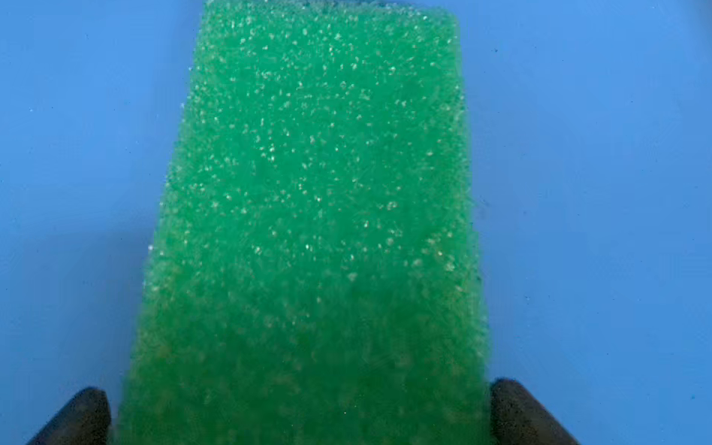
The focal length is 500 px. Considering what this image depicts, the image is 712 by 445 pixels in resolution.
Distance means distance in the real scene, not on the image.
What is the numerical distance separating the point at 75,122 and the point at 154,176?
27 millimetres

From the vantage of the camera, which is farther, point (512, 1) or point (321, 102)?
point (512, 1)

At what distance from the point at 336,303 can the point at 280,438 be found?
0.074 ft

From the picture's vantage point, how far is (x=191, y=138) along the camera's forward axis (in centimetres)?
10.5

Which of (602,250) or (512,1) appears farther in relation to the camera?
(512,1)

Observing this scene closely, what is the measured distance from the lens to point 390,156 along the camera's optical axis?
0.11 m

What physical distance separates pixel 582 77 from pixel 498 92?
27mm

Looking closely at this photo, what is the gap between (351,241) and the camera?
10.2 cm

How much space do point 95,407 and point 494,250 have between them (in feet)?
0.30

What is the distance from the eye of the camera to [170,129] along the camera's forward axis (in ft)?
0.42

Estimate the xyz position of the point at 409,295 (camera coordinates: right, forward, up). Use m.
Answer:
(0.009, 0.100, -0.012)

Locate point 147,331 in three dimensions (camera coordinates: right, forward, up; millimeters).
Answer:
(-37, 89, -17)

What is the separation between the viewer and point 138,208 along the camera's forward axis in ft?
0.39

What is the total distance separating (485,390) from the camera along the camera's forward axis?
98 mm

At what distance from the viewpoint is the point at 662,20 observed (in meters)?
0.17

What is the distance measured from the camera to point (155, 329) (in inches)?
3.52

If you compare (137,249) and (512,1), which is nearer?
(137,249)
